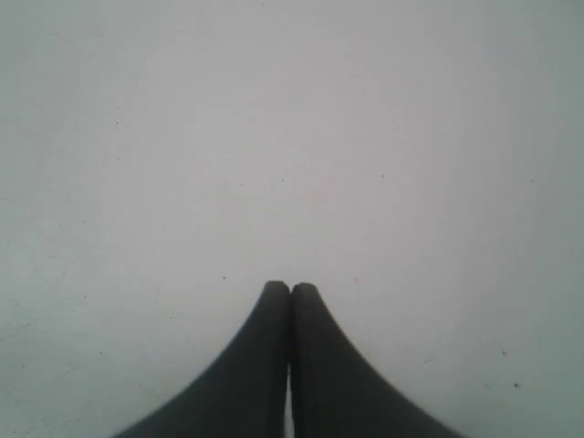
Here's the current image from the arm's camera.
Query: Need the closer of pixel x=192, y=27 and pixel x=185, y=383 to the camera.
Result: Pixel x=185, y=383.
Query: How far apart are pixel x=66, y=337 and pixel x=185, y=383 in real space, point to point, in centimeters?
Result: 7.9 cm.
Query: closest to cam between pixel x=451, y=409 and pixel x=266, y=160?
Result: Pixel x=451, y=409.
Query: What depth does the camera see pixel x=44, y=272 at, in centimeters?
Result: 29.0 cm.
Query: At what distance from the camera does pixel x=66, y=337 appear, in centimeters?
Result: 27.6 cm.
